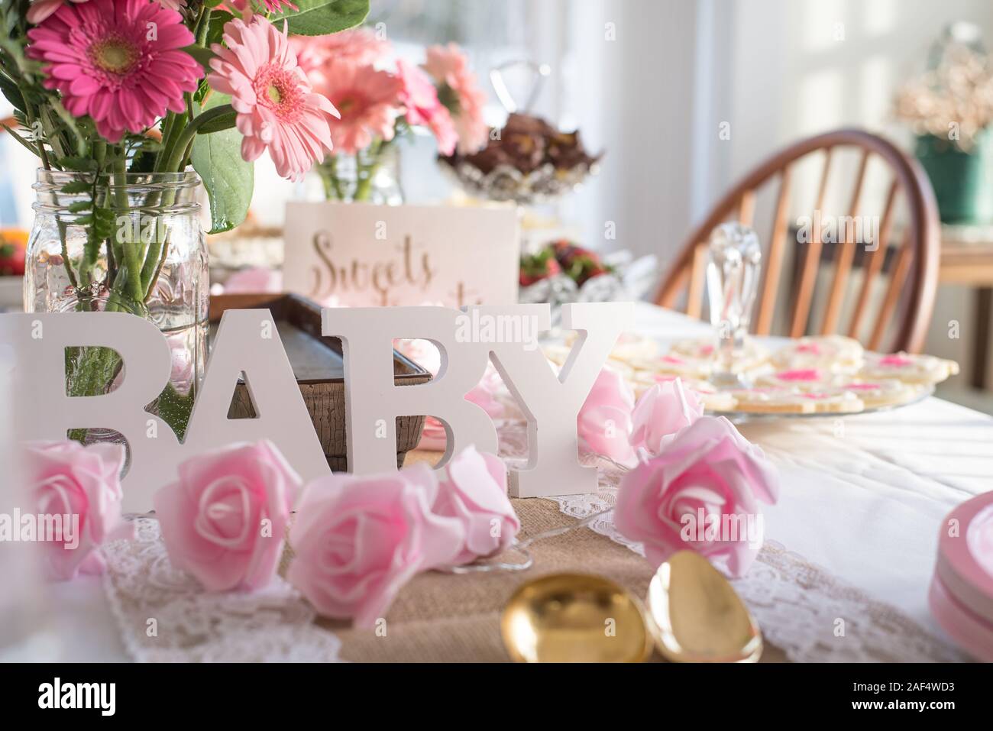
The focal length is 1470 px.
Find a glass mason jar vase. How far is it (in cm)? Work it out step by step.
Position in the image: (123, 273)
Endpoints: (89, 174), (181, 438)
Apparent size = √((181 − 89)² + (438 − 174)²) = 280 px
Real size ≈ 15.5 cm
Depth = focal length × real size ÷ apparent size = 1470 × 15.5 ÷ 280 = 81.4 cm
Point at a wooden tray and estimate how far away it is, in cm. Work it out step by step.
Position in the image: (317, 371)
Endpoints: (214, 296), (410, 449)
Apparent size = √((410 − 214)² + (449 − 296)²) = 249 px
Real size ≈ 15.5 cm
Depth = focal length × real size ÷ apparent size = 1470 × 15.5 ÷ 249 = 91.5 cm
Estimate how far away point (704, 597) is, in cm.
68.2
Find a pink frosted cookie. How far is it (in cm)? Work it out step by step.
Position in the image: (794, 401)
Endpoints: (731, 394), (864, 405)
Apparent size = √((864 − 731)² + (405 − 394)²) = 133 px
Real size ≈ 8.8 cm
Depth = focal length × real size ÷ apparent size = 1470 × 8.8 ÷ 133 = 97.3 cm
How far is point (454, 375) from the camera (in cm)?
82.3
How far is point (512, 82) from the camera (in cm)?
178.5
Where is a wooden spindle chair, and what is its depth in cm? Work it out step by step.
Position in the image: (902, 262)
Endpoints: (679, 254), (939, 244)
Apparent size = √((939 − 679)² + (254 − 244)²) = 260 px
Real size ≈ 32.3 cm
Depth = focal length × real size ÷ apparent size = 1470 × 32.3 ÷ 260 = 182.6 cm
